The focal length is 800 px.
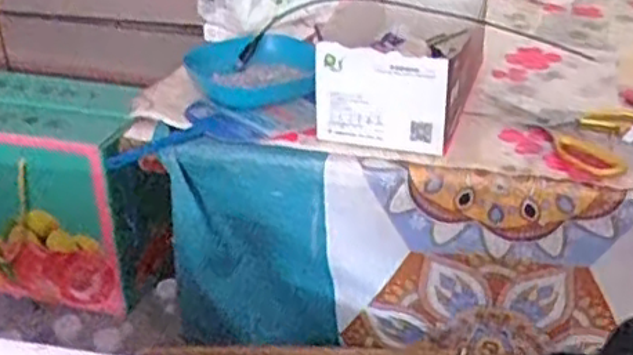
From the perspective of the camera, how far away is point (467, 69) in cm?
78.4

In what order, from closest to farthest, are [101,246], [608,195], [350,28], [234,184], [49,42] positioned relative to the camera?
[608,195] < [234,184] < [350,28] < [101,246] < [49,42]

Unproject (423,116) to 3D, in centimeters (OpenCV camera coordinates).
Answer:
(9.3, -5.3, 68.8)

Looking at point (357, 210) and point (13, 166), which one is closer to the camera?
point (357, 210)

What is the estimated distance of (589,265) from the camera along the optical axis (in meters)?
0.692

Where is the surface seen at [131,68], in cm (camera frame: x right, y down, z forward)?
(-23.1, -13.8, 102.4)

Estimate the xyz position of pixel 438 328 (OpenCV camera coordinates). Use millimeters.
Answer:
(119, 146, 772)

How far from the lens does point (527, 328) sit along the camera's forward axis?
74.8 cm

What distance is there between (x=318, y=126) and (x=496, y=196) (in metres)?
0.172

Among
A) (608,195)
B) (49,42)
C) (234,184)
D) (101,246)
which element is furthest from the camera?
(49,42)

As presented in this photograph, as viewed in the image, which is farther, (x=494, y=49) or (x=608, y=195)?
(x=494, y=49)

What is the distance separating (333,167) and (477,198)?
5.00 inches

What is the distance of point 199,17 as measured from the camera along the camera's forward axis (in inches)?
36.38

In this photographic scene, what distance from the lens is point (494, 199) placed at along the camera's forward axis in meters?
0.680

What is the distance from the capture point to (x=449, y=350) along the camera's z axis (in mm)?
778

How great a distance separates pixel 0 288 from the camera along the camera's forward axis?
3.317 feet

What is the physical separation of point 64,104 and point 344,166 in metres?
0.420

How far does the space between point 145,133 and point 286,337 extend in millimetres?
255

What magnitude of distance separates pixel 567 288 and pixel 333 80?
0.923 ft

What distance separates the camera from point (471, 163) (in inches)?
27.68

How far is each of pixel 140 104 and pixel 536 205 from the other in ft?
1.276

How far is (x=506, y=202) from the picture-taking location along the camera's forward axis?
679 millimetres

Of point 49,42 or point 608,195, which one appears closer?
point 608,195
